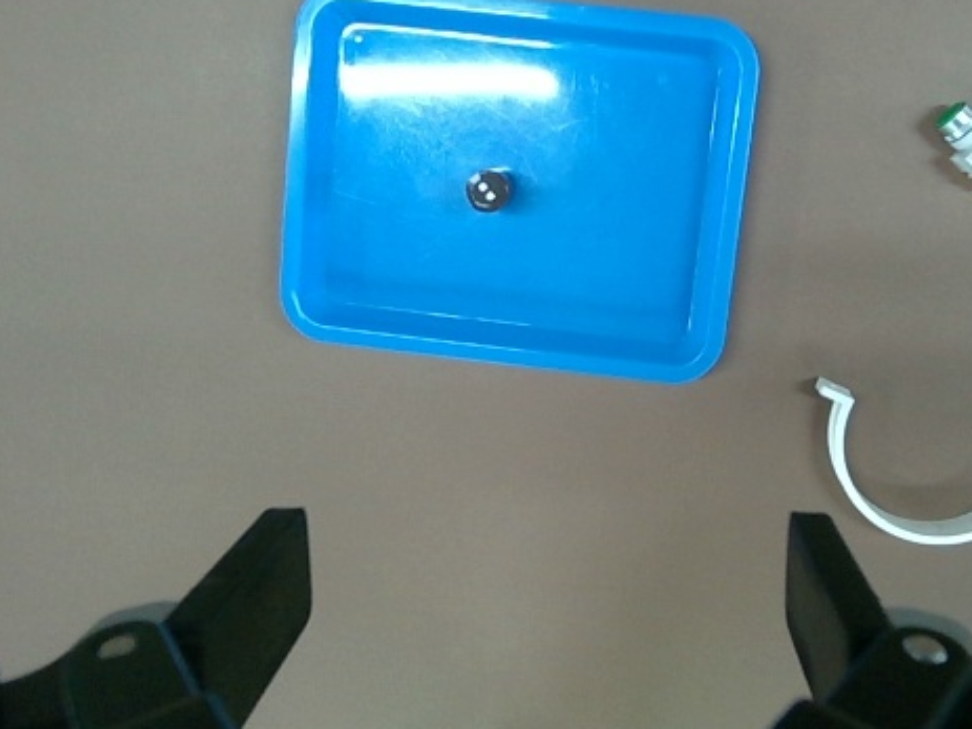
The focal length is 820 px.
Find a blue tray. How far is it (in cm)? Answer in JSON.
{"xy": [614, 114], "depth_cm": 60.8}
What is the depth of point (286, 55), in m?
0.61
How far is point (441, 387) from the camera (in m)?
0.64
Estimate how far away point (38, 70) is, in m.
0.62
